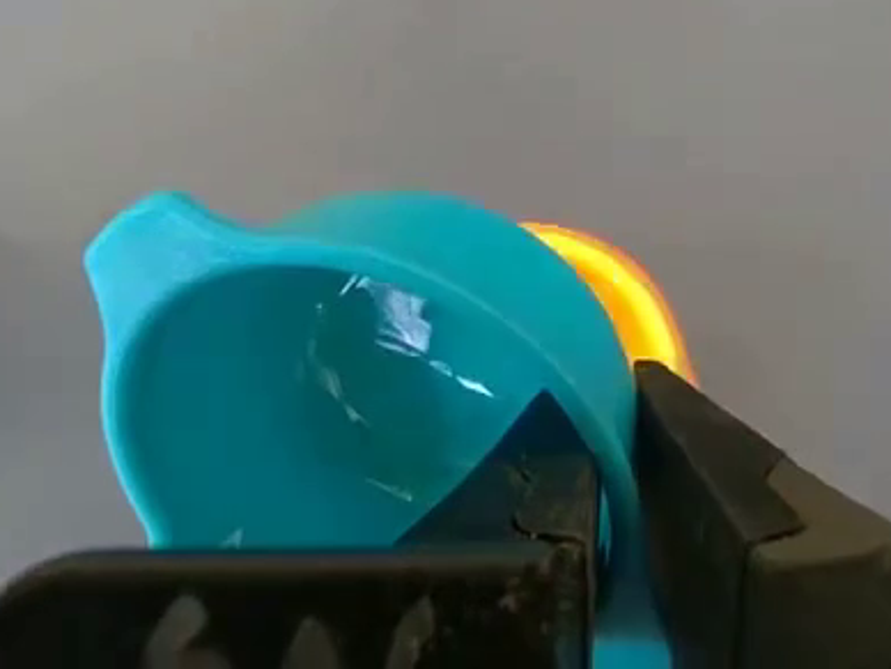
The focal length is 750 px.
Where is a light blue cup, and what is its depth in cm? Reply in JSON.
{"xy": [338, 343], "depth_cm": 12.0}
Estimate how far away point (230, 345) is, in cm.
10.8
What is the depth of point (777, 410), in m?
0.23
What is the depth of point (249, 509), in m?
0.11
